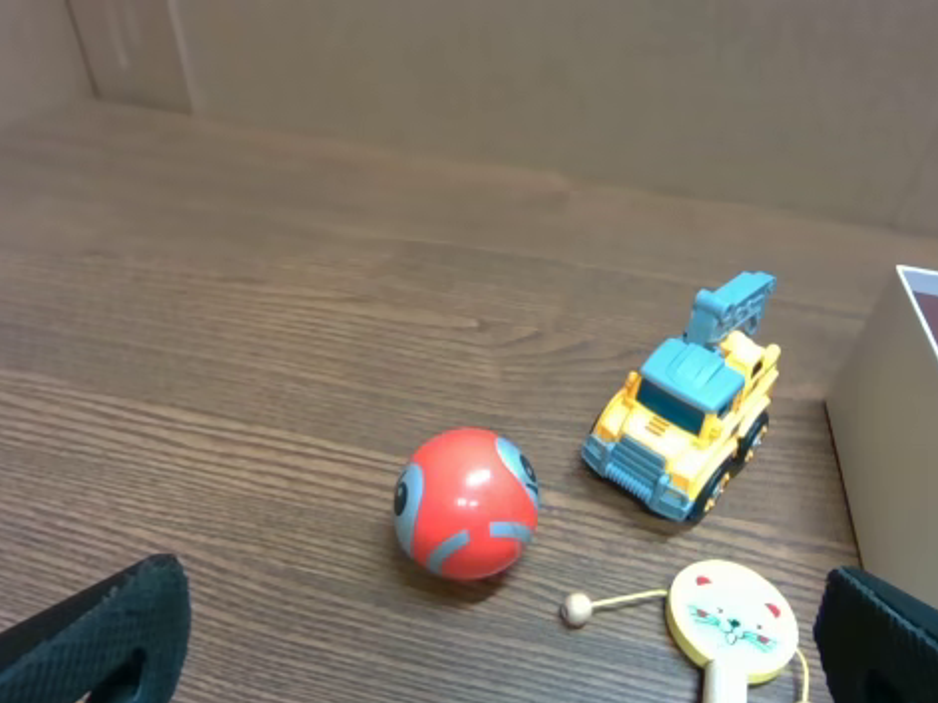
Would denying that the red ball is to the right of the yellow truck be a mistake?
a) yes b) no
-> b) no
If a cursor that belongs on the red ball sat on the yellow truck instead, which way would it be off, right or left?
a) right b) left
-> a) right
